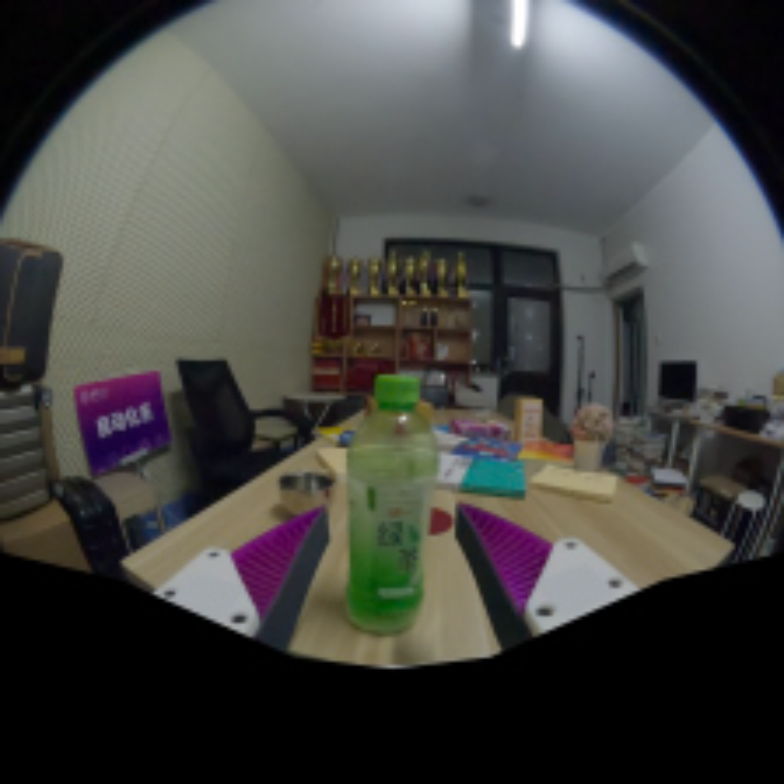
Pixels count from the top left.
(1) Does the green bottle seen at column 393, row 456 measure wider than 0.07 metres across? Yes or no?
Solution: no
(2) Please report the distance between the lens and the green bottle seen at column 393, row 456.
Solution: about 0.180 metres
